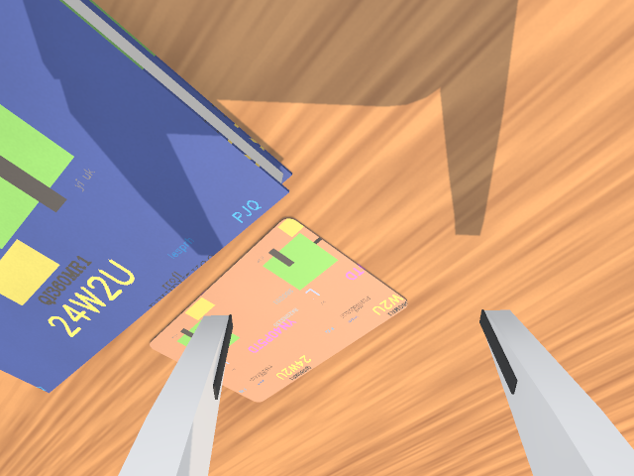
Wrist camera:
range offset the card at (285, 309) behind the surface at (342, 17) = 6.1 cm
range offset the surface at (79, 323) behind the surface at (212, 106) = 4.4 cm
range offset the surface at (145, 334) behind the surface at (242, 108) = 6.0 cm
